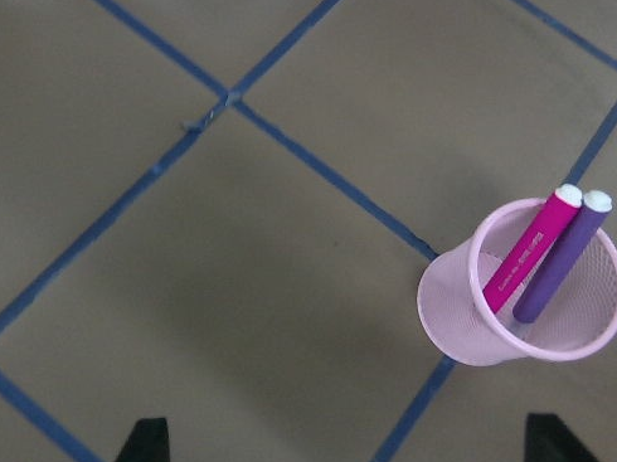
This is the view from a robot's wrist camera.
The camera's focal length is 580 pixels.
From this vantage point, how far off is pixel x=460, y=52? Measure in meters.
0.46 meters
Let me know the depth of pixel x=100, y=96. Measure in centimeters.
40 centimeters
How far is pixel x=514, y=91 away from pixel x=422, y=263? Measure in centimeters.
16 centimeters
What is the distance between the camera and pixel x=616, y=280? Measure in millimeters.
331 millimeters
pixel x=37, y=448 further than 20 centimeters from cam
yep
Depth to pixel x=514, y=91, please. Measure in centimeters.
46 centimeters
